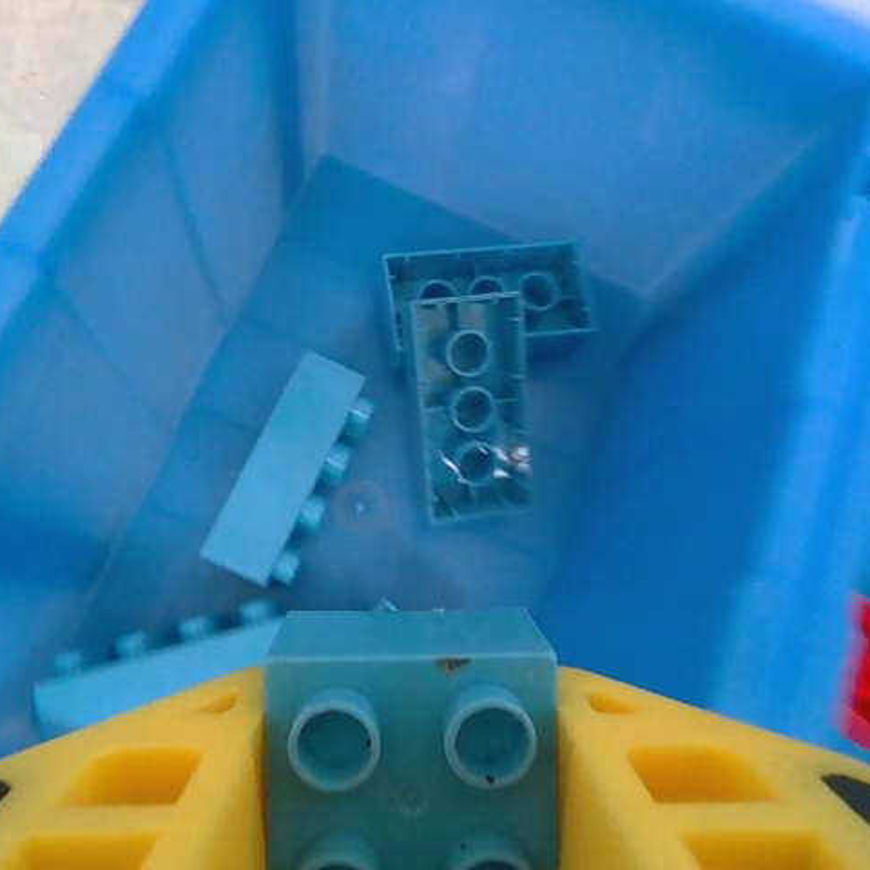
**If you widened the canvas to add room next to the blue lego at (274, 508) on the side away from the small turquoise-blue studded plastic brick at (410, 724), which edge would you extend, right or left?**
left

**In a re-render with exponential distance fog, which would show stronger contrast, the blue lego at (274, 508) or the small turquoise-blue studded plastic brick at (410, 724)?**
the small turquoise-blue studded plastic brick

**From the camera's perspective, is 'to the left of the small turquoise-blue studded plastic brick at (410, 724)' a wrong description of where the blue lego at (274, 508) is?**
no

**If they were matching objects, which would take up fewer pixels in this wrist-camera shot, the small turquoise-blue studded plastic brick at (410, 724) or the blue lego at (274, 508)?**
the blue lego

